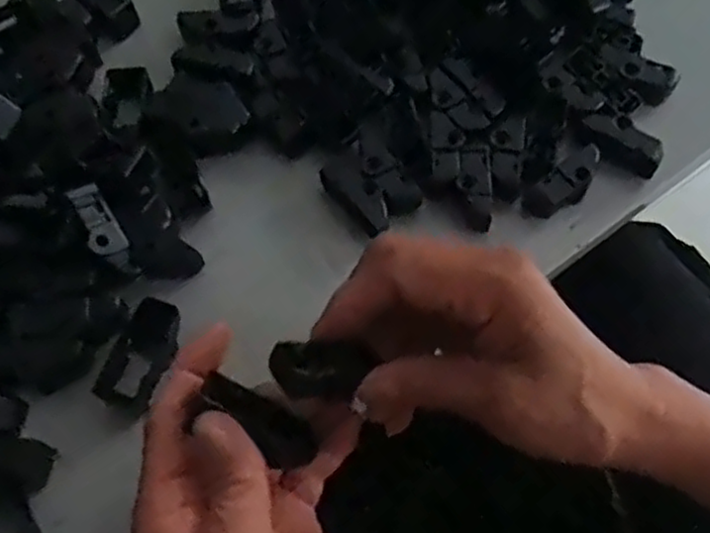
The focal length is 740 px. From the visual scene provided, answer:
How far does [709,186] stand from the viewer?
0.994m

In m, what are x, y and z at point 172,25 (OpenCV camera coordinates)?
(-0.103, -0.136, 0.424)

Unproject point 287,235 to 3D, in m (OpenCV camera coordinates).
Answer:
(-0.034, -0.016, 0.378)

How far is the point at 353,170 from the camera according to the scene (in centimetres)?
37.8

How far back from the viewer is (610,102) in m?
0.390

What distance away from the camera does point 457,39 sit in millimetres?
406

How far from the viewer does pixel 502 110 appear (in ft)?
1.274

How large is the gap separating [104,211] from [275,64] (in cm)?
12.5

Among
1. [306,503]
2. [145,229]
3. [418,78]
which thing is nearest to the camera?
[306,503]

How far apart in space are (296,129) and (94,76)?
0.117 metres

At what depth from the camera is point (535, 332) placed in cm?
25.4

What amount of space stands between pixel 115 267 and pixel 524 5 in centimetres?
25.9

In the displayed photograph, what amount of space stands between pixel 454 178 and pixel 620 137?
0.300 ft

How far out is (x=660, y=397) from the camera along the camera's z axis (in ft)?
0.908

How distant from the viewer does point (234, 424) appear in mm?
267

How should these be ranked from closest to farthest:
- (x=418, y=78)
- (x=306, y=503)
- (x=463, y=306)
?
(x=463, y=306) < (x=306, y=503) < (x=418, y=78)

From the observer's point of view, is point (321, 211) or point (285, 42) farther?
point (285, 42)

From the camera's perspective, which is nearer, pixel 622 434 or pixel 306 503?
pixel 622 434

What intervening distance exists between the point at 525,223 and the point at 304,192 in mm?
114

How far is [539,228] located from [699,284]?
0.674 ft

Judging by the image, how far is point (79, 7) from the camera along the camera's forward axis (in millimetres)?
427

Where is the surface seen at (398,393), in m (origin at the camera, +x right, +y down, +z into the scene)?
(0.016, 0.048, 0.278)

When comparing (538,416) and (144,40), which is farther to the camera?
(144,40)
